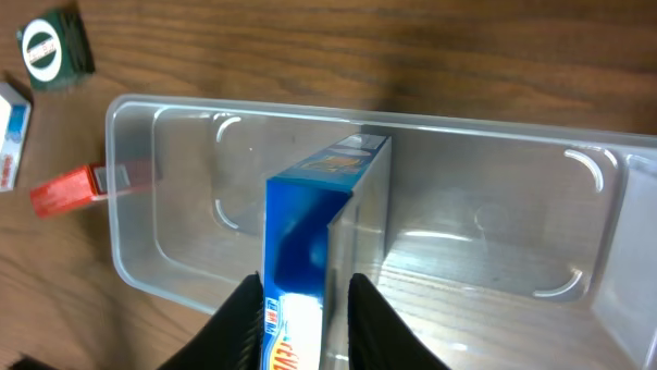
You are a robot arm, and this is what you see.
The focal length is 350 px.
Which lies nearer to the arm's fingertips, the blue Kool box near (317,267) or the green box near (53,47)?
The blue Kool box
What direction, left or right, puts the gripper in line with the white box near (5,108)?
Left
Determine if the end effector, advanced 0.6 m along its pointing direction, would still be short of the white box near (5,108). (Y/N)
N
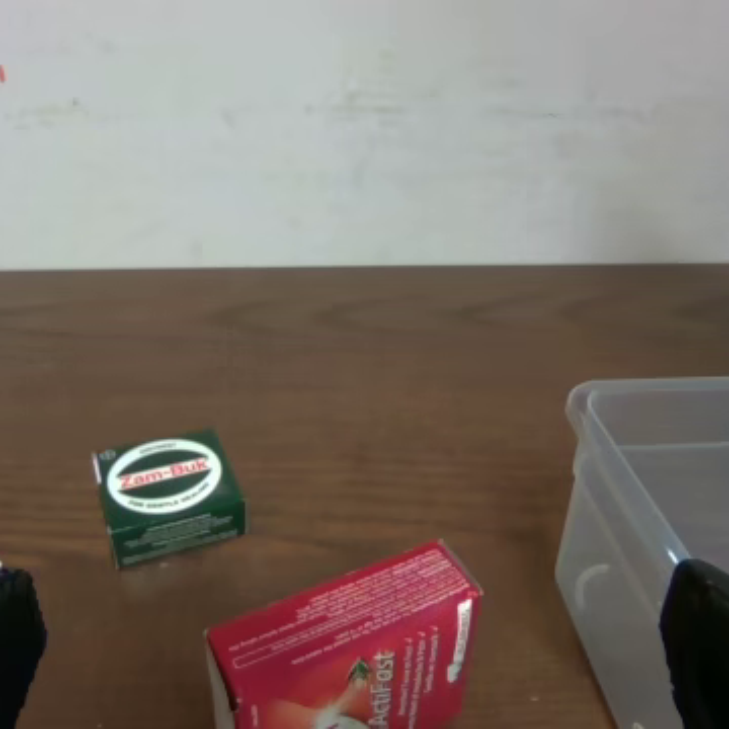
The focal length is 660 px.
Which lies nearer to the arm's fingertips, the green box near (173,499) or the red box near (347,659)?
The red box
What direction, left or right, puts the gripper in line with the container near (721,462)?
Right
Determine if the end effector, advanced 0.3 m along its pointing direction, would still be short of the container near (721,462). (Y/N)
N
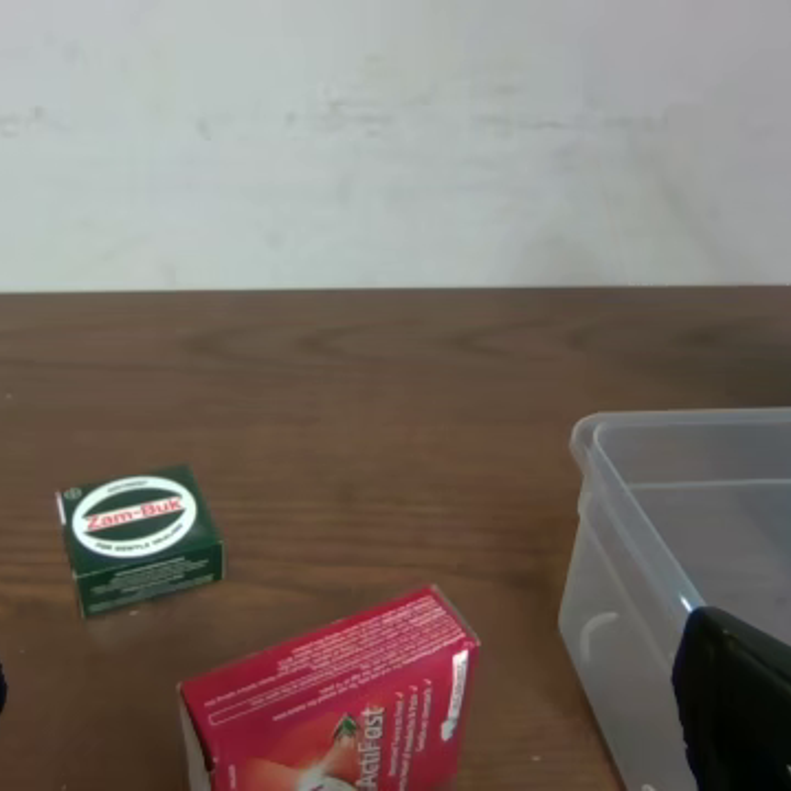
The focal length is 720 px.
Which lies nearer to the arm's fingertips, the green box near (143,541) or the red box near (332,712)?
The red box
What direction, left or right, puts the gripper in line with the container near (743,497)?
Right
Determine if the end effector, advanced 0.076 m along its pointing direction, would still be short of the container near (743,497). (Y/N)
Y
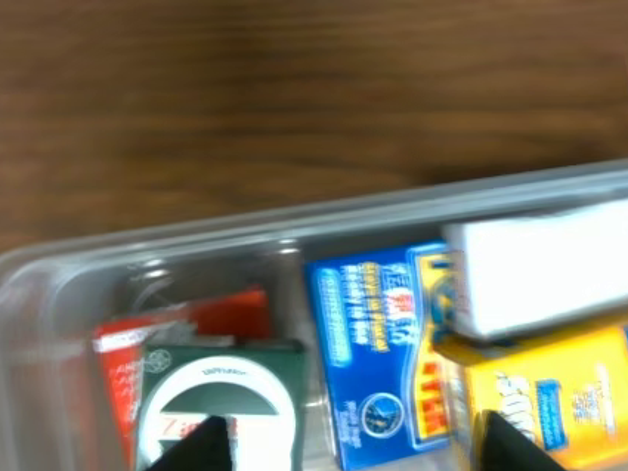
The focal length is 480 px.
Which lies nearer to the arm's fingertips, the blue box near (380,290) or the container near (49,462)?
The blue box
